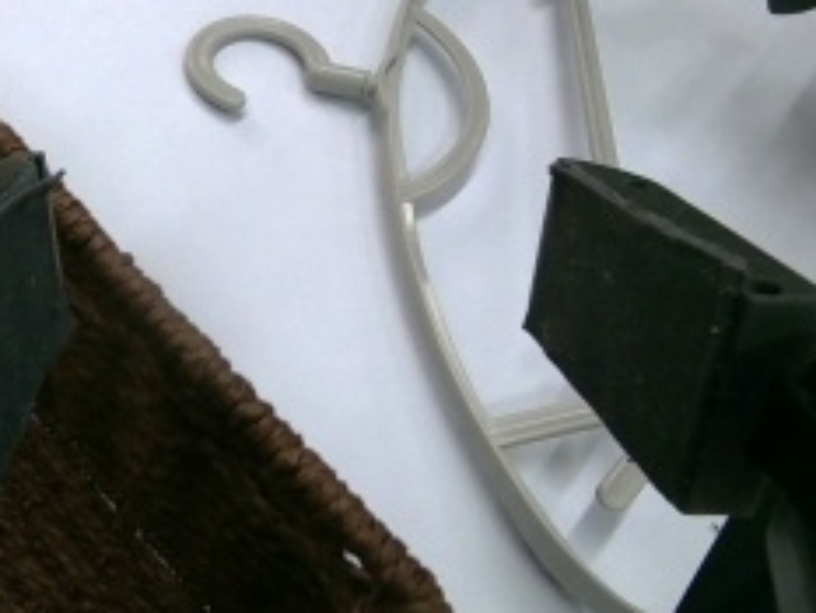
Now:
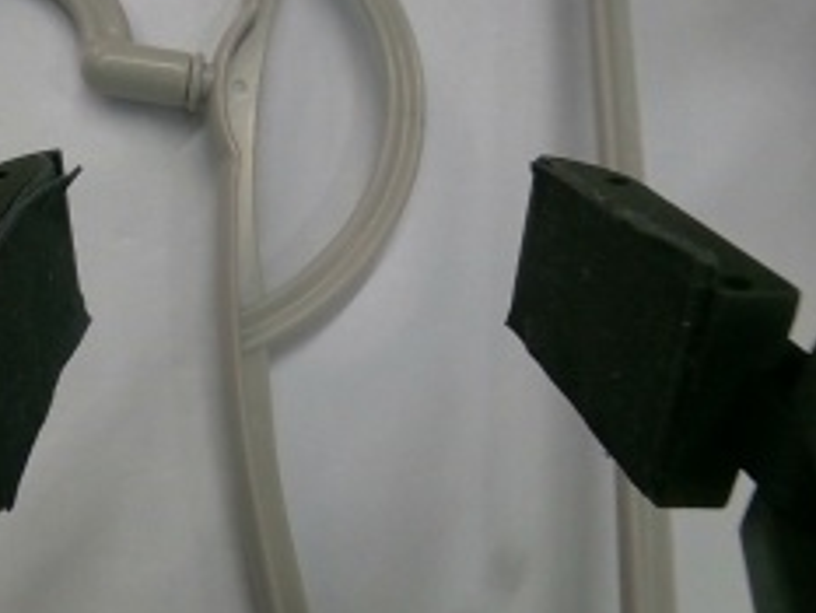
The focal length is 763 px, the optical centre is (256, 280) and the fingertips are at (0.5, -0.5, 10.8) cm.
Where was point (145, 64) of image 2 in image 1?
[343, 73]
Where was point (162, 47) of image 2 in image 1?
[350, 66]
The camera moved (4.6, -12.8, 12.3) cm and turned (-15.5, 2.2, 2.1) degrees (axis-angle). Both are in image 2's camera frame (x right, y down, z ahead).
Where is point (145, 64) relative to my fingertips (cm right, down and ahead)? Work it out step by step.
Match in image 1: (343, 73)
Lens distortion: small
Corrected for the turn = (343, 73) rotated by (15.5, -2.2, -2.1) degrees = (309, -174)
Parallax in y = -174 − 64 = -238 px
Pixels from centre = -174 − 280 = -454 px
Depth = (focal length × move down − pixels from centre × move ahead) / parallax = (763 × (-12.8) − (-454) × 12.3) / (-238) = (-9766.4 − (-5584.2)) / (-238) = -4182.2 / (-238) = 17.6 cm
Right of the camera = (x − centre x) × depth / focal length = (145 − 256) × 17.6 / 763 = -2.6 cm
Down from the camera = (y − centre y) × depth / focal length = (64 − 280) × 17.6 / 763 = -5.0 cm
Offset = (right, down, depth) − fingertips = (-2.6, -5.0, 17.6) − (0.5, -0.5, 10.8) = (-3.1, -4.5, 6.8) cm
If I closed now, would that point be between the fingertips? no
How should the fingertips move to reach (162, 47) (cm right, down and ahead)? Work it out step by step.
Match in image 1: (350, 66)
Lens distortion: small
Corrected for the turn = (350, 66) rotated by (15.5, -2.2, -2.1) degrees = (317, -183)
Parallax in y = -183 − 47 = -230 px
Pixels from centre = -183 − 280 = -463 px
Depth = (focal length × move down − pixels from centre × move ahead) / parallax = (763 × (-12.8) − (-463) × 12.3) / (-230) = (-9766.4 − (-5694.9)) / (-230) = -4071.5 / (-230) = 17.7 cm
Right of the camera = (x − centre x) × depth / focal length = (162 − 256) × 17.7 / 763 = -2.2 cm
Down from the camera = (y − centre y) × depth / focal length = (47 − 280) × 17.7 / 763 = -5.4 cm
Offset = (right, down, depth) − fingertips = (-2.2, -5.4, 17.7) − (0.5, -0.5, 10.8) = (-2.7, -4.9, 6.9) cm
If I closed now, would that point be between the fingertips? no
